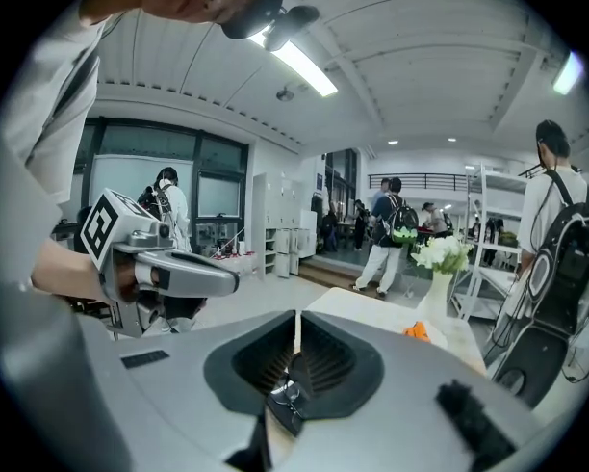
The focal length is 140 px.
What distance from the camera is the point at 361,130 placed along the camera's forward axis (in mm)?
2210

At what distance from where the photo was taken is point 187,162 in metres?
1.96

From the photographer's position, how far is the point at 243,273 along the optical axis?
7.715 ft

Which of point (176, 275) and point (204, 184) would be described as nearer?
point (176, 275)

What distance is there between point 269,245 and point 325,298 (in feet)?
7.00

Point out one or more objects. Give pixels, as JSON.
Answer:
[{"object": "glasses", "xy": [284, 390]}]

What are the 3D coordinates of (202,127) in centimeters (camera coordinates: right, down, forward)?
(-151.8, -176.9, 184.5)

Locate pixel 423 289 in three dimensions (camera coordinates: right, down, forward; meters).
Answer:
(2.103, 0.868, 1.768)

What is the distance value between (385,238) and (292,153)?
2.70m

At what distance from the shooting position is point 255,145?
242.9cm

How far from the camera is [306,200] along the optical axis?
11.075 feet

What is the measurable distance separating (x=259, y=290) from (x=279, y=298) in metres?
0.36

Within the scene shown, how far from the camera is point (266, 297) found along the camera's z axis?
1969 mm

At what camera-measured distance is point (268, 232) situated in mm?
2531

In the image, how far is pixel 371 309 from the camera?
0.47m

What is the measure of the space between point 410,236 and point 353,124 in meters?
2.19

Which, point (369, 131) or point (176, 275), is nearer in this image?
point (176, 275)
